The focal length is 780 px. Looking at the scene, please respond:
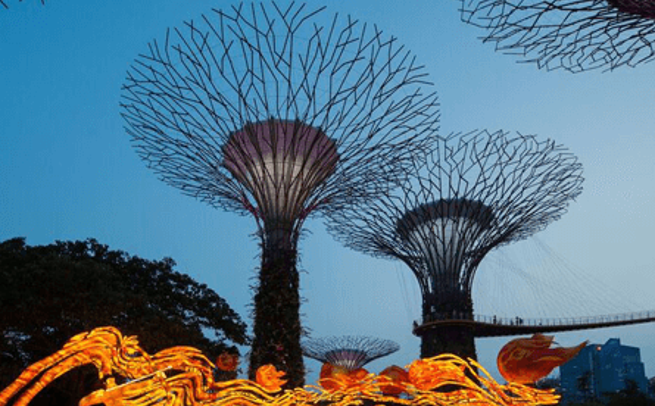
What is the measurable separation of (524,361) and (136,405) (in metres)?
7.64

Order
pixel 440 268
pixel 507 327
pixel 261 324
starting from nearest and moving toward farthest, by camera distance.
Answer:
1. pixel 261 324
2. pixel 440 268
3. pixel 507 327

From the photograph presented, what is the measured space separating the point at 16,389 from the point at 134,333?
8.57 metres

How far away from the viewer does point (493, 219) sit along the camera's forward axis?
116 ft

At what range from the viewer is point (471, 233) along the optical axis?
123 feet

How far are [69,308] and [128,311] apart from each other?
261 cm

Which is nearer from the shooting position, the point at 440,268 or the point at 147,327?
the point at 147,327

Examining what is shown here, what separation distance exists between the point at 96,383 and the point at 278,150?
10.7m

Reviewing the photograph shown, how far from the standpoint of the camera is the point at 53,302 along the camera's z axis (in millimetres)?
22307

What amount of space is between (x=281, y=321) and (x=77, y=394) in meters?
8.91

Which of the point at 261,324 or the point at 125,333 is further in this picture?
the point at 125,333

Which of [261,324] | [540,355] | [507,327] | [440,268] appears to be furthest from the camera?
[507,327]

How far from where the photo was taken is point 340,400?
16.7m

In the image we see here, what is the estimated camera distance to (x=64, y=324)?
23.7m

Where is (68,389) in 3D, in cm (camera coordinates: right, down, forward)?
(-859, 617, 2534)

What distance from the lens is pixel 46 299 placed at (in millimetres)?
22237

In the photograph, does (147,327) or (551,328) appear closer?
(147,327)

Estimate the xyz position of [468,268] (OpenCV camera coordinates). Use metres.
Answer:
(6.96, 3.24, 38.59)

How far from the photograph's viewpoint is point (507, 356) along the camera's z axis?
1544 cm

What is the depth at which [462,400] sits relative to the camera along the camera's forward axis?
15.7 m

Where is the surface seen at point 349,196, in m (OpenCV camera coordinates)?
(0.66, -0.20, 23.36)

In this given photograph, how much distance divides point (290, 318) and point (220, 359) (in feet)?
13.0

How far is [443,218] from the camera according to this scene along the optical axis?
37.8m
